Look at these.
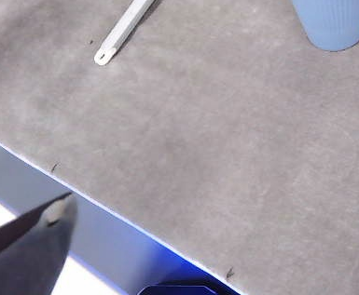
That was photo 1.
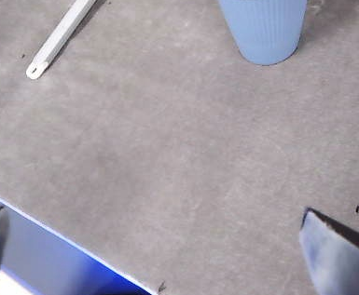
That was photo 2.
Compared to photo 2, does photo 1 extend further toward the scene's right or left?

Left

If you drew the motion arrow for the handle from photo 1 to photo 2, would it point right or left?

Left

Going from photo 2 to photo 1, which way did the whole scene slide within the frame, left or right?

Right

